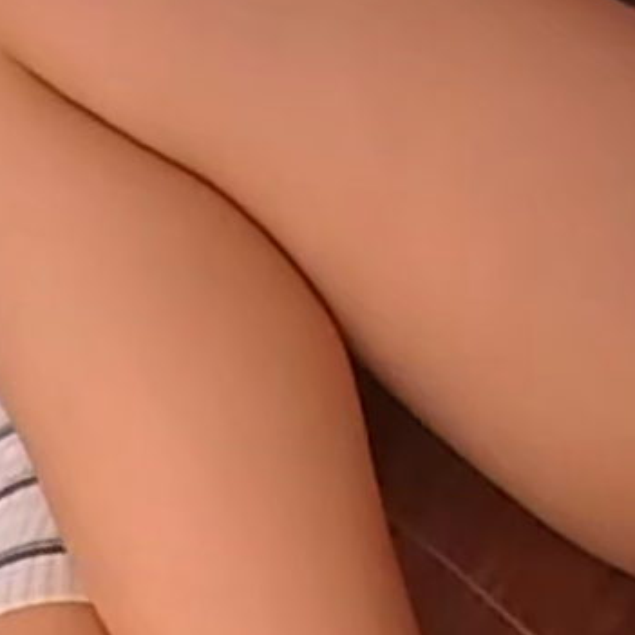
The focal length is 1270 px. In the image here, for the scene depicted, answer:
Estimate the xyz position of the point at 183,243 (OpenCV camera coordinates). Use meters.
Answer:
(-0.042, -0.023, 0.398)

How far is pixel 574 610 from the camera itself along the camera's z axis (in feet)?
1.613

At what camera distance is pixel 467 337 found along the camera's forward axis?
41.6 centimetres

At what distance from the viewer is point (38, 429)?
0.404 m

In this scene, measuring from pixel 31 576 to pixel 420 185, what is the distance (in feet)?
0.595

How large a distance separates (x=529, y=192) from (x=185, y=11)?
0.399ft

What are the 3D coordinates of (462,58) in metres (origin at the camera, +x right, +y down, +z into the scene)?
(0.046, -0.082, 0.404)

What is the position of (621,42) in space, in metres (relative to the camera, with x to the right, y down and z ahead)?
(0.098, -0.089, 0.416)

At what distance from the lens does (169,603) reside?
0.398m

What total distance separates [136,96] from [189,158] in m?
0.026

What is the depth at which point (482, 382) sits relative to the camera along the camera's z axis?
1.380 ft

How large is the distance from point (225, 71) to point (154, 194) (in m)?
0.044

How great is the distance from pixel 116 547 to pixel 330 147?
14.2 cm

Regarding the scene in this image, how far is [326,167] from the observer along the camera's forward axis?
40.3cm

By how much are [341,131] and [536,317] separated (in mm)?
85

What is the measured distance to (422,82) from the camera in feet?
1.317

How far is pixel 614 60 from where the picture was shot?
16.24 inches

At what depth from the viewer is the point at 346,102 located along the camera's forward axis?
15.72 inches
